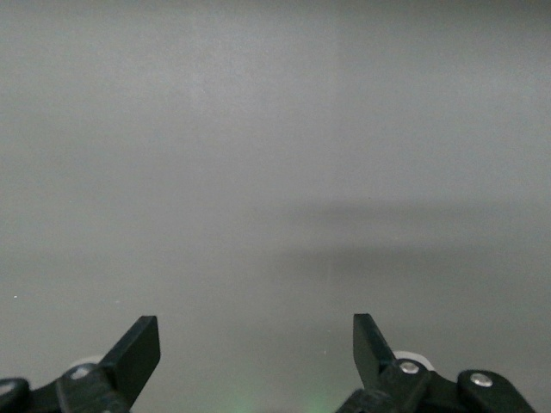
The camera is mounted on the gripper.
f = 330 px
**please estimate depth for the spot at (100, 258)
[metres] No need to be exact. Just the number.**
0.58

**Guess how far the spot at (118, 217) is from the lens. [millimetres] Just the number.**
559

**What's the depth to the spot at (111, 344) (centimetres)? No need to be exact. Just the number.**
62

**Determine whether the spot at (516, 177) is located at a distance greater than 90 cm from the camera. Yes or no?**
No

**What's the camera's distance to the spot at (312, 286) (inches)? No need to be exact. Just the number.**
23

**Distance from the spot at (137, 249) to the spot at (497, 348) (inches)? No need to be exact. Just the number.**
26

